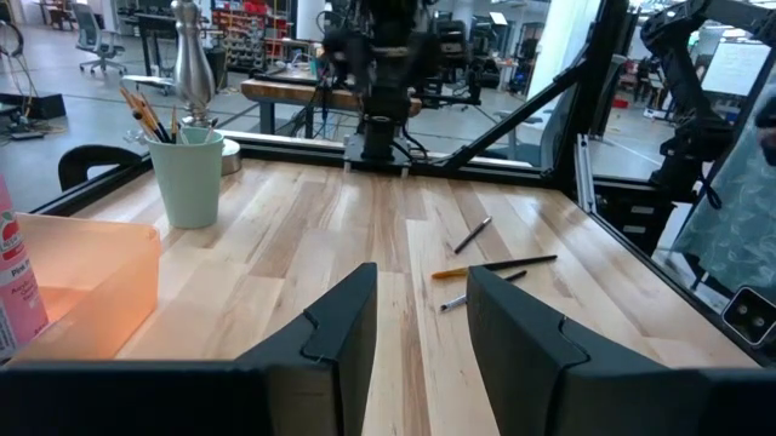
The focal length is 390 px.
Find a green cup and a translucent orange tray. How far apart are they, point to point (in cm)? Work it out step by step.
Green cup: pixel (187, 162), depth ≈ 43.4 cm
Translucent orange tray: pixel (92, 256), depth ≈ 34.3 cm
Offset in the image plane ≈ 10.3 cm
Depth offset = 43.4 - 34.3 = 9.1 cm
Straight-line distance = √(offset in the image plane² + depth offset²) = √(10.3² + 9.1²) = 13.7 cm
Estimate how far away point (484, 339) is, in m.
0.093
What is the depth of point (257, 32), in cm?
377.5
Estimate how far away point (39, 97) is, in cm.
346.1
